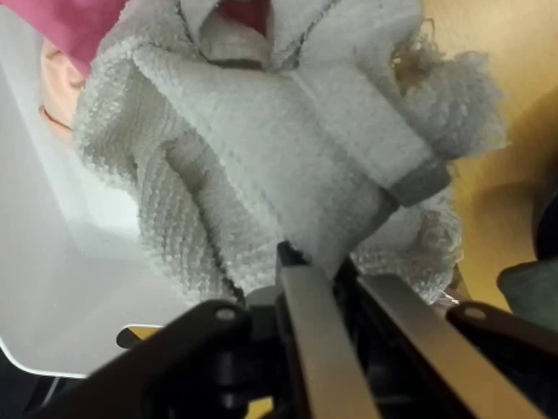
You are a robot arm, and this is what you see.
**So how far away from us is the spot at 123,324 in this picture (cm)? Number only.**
59.9

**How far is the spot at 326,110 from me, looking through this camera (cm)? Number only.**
15.0

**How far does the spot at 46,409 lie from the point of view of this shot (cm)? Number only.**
8.4

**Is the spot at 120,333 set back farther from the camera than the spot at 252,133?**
Yes.

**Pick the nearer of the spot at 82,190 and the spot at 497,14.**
spot at 497,14

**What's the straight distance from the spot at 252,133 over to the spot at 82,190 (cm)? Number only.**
47.7

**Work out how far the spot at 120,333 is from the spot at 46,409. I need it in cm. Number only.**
53.9

